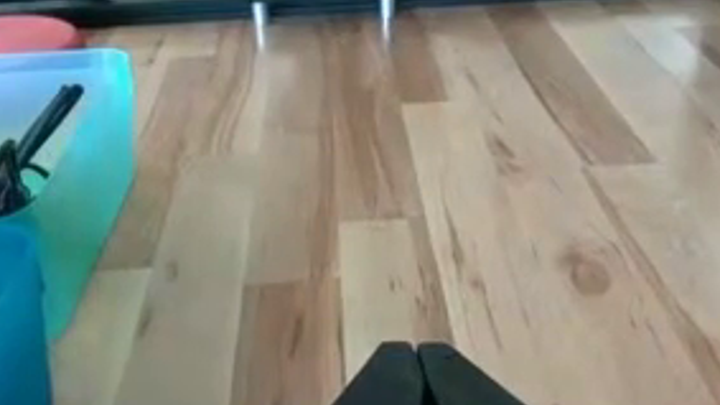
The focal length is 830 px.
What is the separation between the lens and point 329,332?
1.119 ft

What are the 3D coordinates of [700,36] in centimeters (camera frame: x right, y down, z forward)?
(25.7, -12.4, 63.2)

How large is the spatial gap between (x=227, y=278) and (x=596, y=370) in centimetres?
16.8

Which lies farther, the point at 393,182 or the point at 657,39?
the point at 657,39

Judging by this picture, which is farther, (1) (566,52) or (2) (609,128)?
(1) (566,52)

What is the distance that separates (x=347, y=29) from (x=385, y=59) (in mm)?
85

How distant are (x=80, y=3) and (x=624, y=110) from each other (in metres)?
0.471

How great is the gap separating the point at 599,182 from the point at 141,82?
34.0 centimetres

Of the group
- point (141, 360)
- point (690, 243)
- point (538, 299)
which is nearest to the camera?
point (141, 360)

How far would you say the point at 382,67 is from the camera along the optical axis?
2.000 ft

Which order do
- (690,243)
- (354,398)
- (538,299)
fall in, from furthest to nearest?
(690,243) → (538,299) → (354,398)

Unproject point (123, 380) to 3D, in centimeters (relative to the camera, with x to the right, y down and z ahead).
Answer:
(-9.4, 7.1, 32.0)

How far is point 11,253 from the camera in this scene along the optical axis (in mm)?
293

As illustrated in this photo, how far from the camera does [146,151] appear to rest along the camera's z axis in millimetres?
502

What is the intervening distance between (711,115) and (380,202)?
22.5 centimetres

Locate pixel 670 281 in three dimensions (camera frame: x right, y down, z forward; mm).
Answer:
(137, 35, 363)

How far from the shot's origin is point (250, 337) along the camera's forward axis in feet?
1.120

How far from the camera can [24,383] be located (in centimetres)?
27.6

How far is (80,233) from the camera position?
1.207ft

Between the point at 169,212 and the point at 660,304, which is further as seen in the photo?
the point at 169,212

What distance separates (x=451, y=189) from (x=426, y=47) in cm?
23.1

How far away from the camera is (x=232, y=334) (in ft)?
1.128

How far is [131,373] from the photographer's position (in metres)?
0.325
